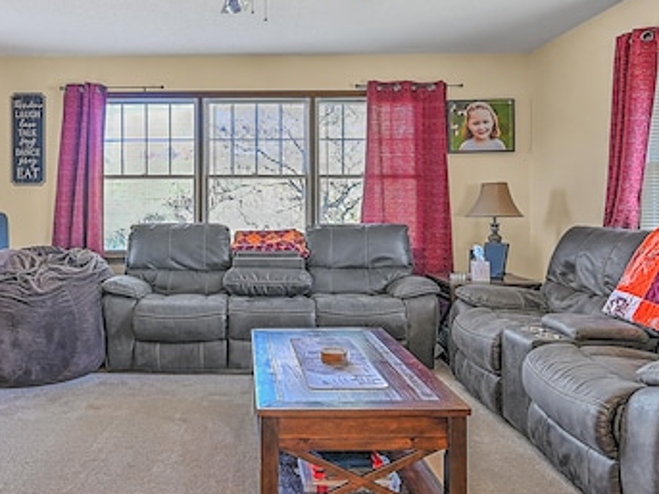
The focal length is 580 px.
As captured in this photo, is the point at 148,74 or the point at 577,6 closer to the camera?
the point at 577,6

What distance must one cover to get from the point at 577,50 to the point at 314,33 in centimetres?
191

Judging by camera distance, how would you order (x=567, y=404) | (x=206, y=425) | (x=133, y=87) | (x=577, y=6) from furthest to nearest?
(x=133, y=87) → (x=577, y=6) → (x=206, y=425) → (x=567, y=404)

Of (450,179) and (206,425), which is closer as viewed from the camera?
(206,425)

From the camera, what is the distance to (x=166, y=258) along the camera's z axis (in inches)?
172

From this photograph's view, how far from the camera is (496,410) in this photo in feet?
10.9

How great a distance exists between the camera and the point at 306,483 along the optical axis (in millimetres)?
2183

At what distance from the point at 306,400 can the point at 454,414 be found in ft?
1.61

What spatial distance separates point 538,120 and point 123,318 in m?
3.70

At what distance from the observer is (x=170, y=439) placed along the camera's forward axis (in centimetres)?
277

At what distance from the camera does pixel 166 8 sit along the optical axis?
351 cm

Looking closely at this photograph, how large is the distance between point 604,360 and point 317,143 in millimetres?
3018

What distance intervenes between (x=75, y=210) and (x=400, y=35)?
295cm

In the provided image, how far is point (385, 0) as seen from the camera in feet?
11.7

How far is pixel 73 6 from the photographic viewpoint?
3373 mm

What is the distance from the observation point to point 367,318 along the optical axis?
13.2 ft

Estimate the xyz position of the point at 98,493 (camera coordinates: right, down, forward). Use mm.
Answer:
(-906, 957, 2224)

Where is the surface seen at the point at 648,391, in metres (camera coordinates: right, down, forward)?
(1.05, 0.47, 2.15)

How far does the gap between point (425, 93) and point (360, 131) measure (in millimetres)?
624

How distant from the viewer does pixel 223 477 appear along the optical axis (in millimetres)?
2413

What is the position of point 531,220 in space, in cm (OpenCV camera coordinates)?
(170, -25, 526)

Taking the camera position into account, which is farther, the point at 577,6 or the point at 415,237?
the point at 415,237

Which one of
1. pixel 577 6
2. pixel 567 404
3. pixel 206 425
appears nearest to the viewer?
pixel 567 404
